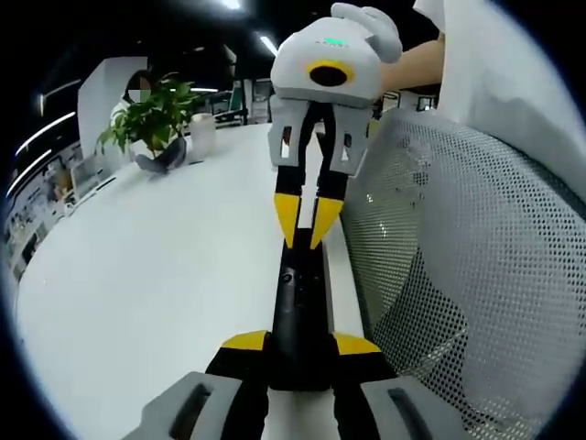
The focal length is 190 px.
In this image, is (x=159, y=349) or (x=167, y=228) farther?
(x=167, y=228)

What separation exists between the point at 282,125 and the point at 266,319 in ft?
0.495

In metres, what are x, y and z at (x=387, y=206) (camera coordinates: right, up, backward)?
(0.101, 0.037, -0.214)

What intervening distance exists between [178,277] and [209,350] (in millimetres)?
89

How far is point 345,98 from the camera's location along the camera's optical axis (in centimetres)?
11.2

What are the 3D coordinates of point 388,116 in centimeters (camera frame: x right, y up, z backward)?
(11.7, 16.5, -20.9)

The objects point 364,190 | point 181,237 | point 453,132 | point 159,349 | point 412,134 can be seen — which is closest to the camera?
point 159,349

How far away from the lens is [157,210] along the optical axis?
0.270m

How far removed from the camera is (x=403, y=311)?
168 millimetres

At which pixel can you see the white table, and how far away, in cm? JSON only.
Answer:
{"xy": [147, 257], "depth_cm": 18.2}

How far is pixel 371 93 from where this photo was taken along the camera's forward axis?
0.102 meters

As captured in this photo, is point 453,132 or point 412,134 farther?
point 412,134

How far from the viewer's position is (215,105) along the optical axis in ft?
16.378

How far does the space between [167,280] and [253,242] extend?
10.5 centimetres

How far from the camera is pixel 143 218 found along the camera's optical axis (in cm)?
25.1

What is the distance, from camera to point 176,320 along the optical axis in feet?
0.417

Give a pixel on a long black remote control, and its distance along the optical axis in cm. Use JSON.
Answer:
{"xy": [301, 303], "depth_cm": 12.5}

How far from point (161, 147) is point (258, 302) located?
0.603 meters

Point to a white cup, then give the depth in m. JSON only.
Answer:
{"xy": [202, 132], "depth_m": 0.450}

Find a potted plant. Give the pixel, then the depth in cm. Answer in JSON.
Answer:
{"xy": [157, 119], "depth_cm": 36.8}

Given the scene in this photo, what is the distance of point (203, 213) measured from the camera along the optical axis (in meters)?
0.257
